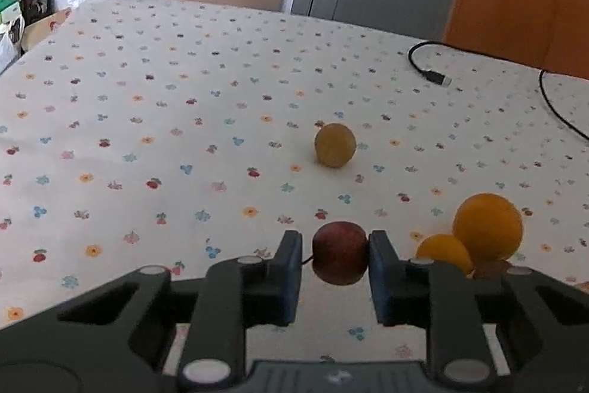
Prompt: If you moved straight from the lens to each object at the same pace, which trip, to the yellowish fruit located at [443, 247] or the dark brown-red fruit located at [340, 244], would be quicker?
Response: The dark brown-red fruit.

Prompt: Facing the camera, which way do I nudge the dark brown-red fruit located at [340, 244] so it gets nearer the yellowish fruit located at [443, 247], my left or right?
Response: Left.

Prompt: Tearing strips off a print of this image starting at its top, which of the yellowish-brown round fruit located at [334, 139] or the dark brown-red fruit located at [340, 244] is torn away first?
Response: The yellowish-brown round fruit.

Prompt: Using a heat-style depth colormap where near is light and far is dark, would the dark brown-red fruit located at [340, 244] or the yellowish fruit located at [443, 247] be the darker patch? Answer the yellowish fruit located at [443, 247] or the dark brown-red fruit located at [340, 244].
Response: The yellowish fruit.

Prompt: If this picture were rotated 180 degrees, would the yellowish-brown round fruit located at [334, 139] end up to the right or left of the yellowish fruit located at [443, 247]?
Response: Right.

